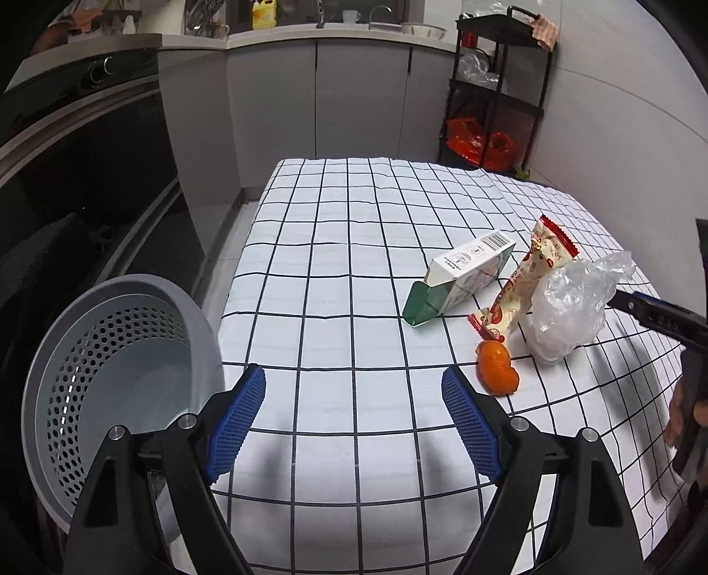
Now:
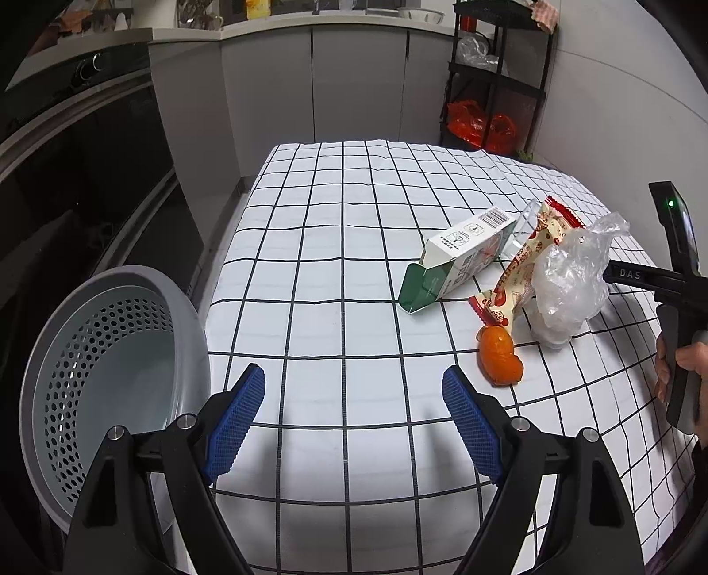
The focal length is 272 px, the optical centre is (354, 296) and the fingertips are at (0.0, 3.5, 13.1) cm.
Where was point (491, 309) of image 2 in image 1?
[488, 328]
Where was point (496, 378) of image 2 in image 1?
[494, 388]
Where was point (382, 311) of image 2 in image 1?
[389, 326]
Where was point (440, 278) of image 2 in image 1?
[443, 295]
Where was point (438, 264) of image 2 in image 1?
[441, 282]
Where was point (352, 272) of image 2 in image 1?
[359, 288]
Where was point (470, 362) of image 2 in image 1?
[469, 373]
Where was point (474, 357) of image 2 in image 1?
[474, 369]
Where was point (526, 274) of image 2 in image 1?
[521, 292]
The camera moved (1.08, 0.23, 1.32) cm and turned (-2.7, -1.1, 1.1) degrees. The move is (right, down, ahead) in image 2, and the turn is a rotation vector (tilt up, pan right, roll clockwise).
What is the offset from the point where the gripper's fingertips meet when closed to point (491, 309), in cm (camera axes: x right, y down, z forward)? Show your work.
In image 1: (488, 328)
Lens distortion: small
Corrected for the turn = (488, 328) rotated by (2.7, 1.1, -1.1) degrees = (494, 313)
Parallax in y = 313 - 309 = 4 px, too small to triangulate
Depth ~ 18.7 cm
Right of the camera ~ 10.3 cm
Down from the camera ~ 1.0 cm
From the fingertips = (right, down, depth) - fingertips = (10.3, 1.0, 18.7) - (0.0, 3.5, 13.1) = (10.3, -2.5, 5.6) cm
Would the fingertips close on that exact spot? no
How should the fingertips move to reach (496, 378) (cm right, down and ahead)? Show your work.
In image 1: (494, 388)
Lens distortion: too large to triangulate
Depth ~ 15.8 cm
Right of the camera ~ 9.5 cm
Down from the camera ~ 5.5 cm
From the fingertips = (right, down, depth) - fingertips = (9.5, 5.5, 15.8) - (0.0, 3.5, 13.1) = (9.5, 2.0, 2.7) cm
Would the fingertips close on that exact spot? no
